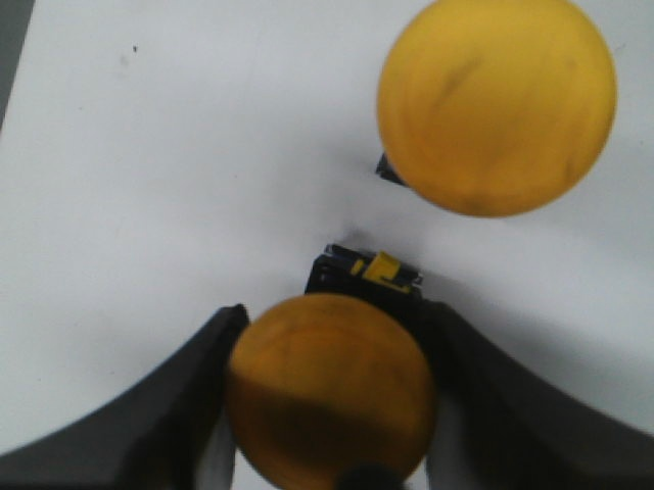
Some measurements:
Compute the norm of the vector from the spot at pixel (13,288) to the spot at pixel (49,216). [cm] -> 3 cm
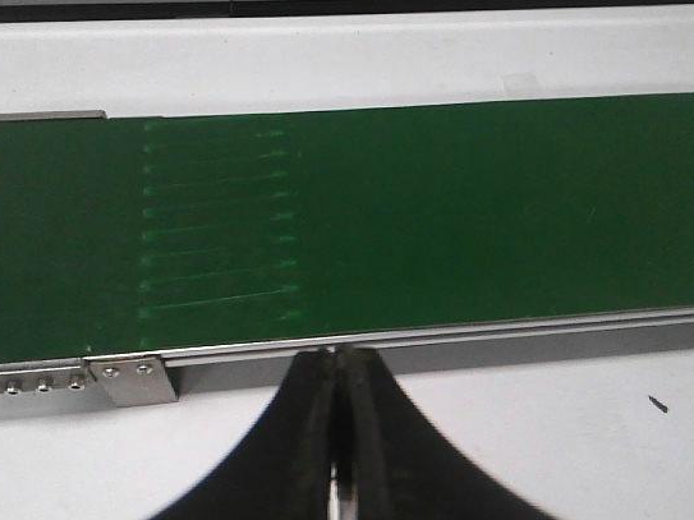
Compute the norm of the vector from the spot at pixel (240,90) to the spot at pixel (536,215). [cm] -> 25 cm
